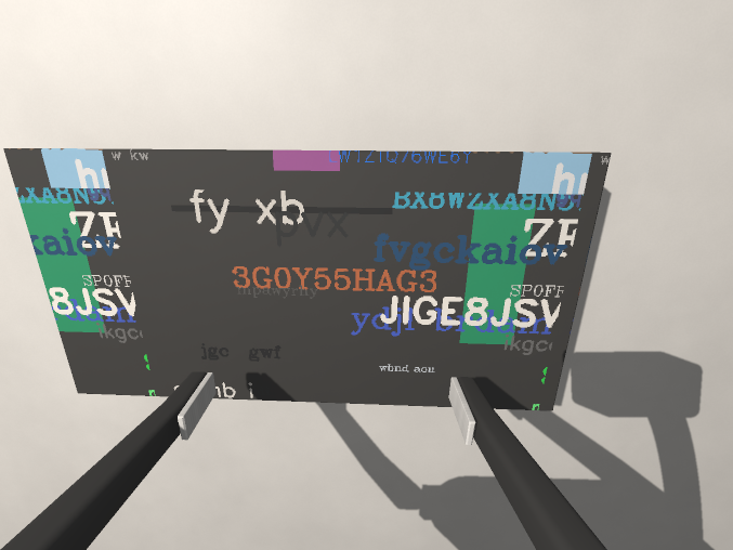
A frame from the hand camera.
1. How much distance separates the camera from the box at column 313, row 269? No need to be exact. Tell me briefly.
I'd estimate 155 mm.
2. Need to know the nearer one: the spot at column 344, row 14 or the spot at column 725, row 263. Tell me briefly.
The closer one is the spot at column 344, row 14.
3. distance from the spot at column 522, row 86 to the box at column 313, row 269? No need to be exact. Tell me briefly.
127 mm
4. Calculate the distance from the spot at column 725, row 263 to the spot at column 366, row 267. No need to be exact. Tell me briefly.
Around 190 mm.
